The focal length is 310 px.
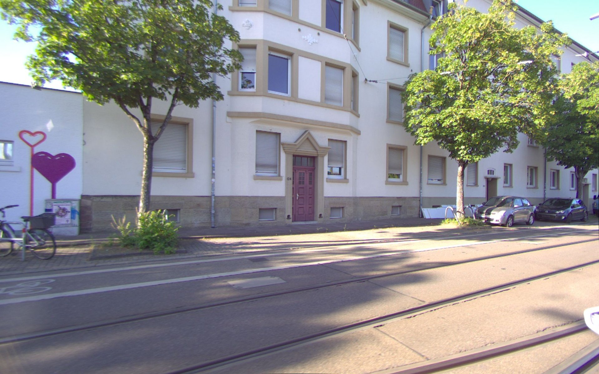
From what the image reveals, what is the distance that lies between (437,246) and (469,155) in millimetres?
7324

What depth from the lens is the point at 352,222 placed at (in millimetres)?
13834

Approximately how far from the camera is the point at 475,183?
67.1 ft

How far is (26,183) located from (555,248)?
1511 centimetres

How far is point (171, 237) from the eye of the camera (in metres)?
8.06

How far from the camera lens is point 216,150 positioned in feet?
38.2

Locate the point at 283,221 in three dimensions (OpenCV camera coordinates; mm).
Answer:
(-763, 1287, 12685)

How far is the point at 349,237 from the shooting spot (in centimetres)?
1081

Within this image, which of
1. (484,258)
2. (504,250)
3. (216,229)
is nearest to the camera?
(484,258)

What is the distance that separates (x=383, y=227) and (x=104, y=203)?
1041 cm

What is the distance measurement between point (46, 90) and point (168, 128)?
3.44 metres

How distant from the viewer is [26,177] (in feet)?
29.0

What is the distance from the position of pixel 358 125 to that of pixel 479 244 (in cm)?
803

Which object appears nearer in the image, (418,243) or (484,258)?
(484,258)

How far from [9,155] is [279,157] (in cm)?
837

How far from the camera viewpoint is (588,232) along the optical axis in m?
12.3

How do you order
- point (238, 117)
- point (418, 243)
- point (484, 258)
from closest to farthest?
point (484, 258), point (418, 243), point (238, 117)

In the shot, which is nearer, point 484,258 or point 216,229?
point 484,258

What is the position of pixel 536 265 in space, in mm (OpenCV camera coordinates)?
(5008, 1560, 6550)

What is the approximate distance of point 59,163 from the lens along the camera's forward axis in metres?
9.22

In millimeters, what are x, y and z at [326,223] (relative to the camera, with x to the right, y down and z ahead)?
(1066, 1418, 13204)

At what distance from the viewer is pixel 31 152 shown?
8860 mm
